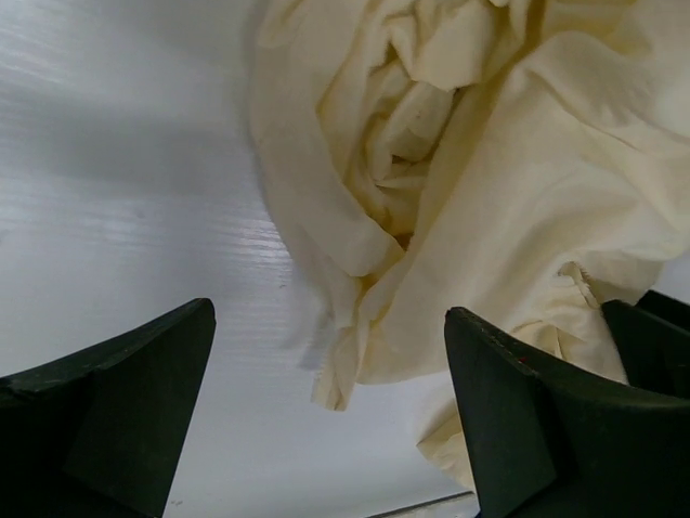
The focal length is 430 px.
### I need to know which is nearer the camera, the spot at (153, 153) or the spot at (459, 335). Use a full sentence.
Between the spot at (459, 335) and the spot at (153, 153), the nearer to the camera turns out to be the spot at (459, 335).

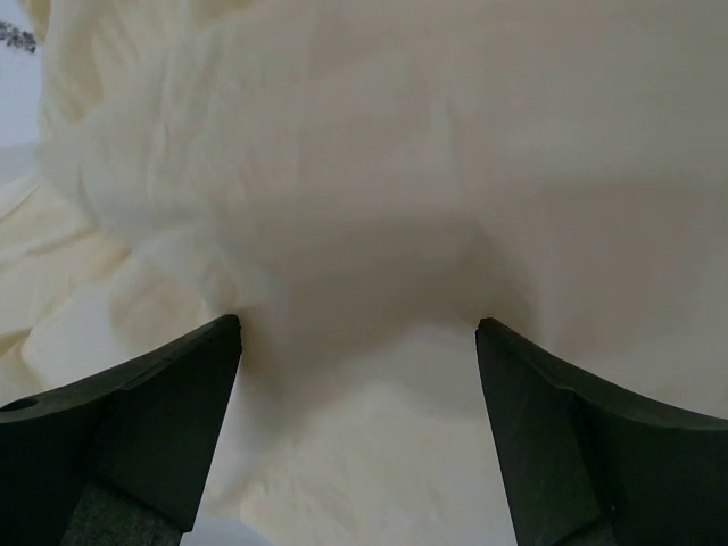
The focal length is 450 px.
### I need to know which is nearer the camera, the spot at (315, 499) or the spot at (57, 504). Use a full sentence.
Between the spot at (57, 504) and the spot at (315, 499), the nearer to the camera turns out to be the spot at (57, 504).

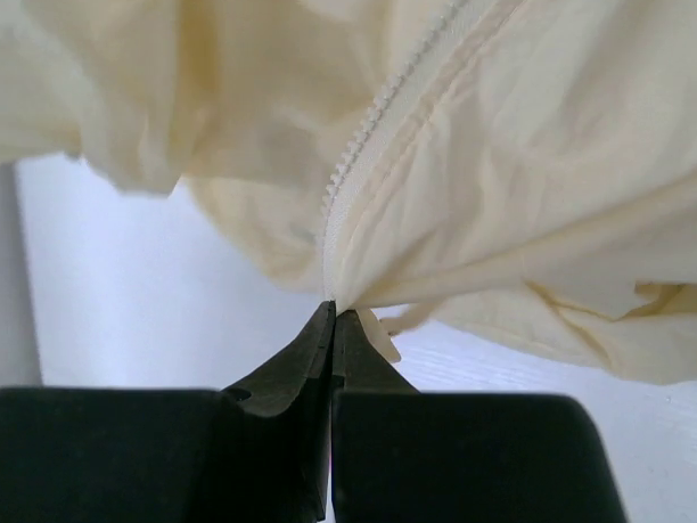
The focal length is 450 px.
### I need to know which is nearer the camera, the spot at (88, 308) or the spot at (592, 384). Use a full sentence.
Between the spot at (592, 384) and the spot at (88, 308), the nearer to the camera turns out to be the spot at (592, 384).

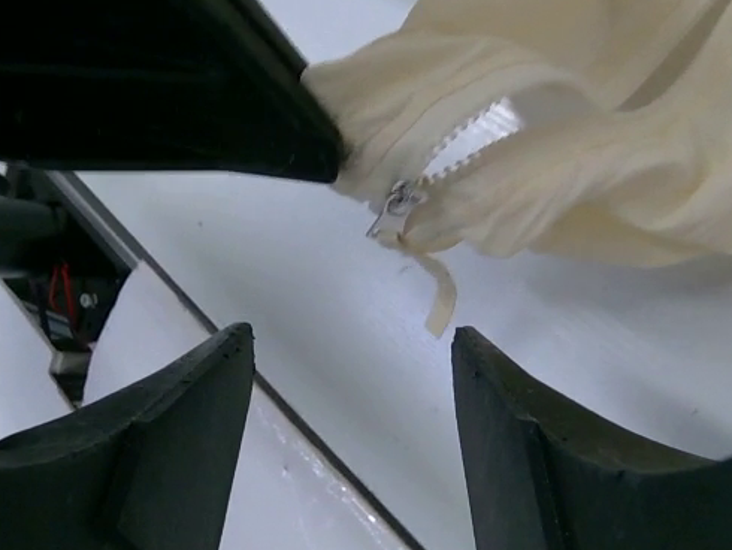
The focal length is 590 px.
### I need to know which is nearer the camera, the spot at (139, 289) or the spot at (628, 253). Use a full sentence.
Between the spot at (628, 253) and the spot at (139, 289), the nearer to the camera turns out to be the spot at (628, 253).

